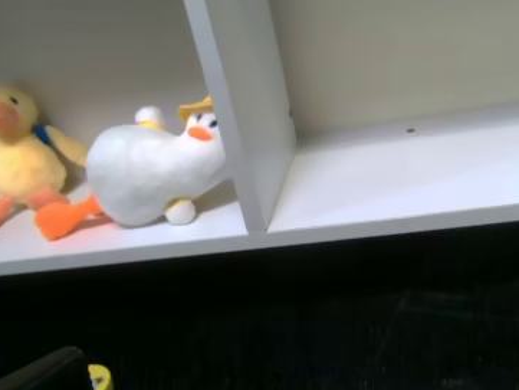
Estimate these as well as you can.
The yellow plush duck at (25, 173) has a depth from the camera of 423 millimeters.
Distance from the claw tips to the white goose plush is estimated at 271 millimeters.
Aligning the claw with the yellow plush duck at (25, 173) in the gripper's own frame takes 269 millimeters to the left and 93 millimeters down.
